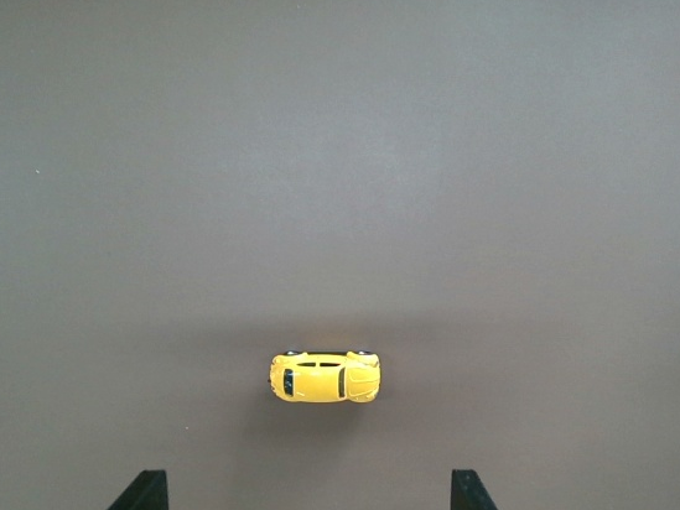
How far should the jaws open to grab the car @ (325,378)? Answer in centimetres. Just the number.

4.6

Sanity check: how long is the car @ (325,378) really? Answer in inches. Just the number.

4.1

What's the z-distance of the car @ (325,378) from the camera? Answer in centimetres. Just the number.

43.7

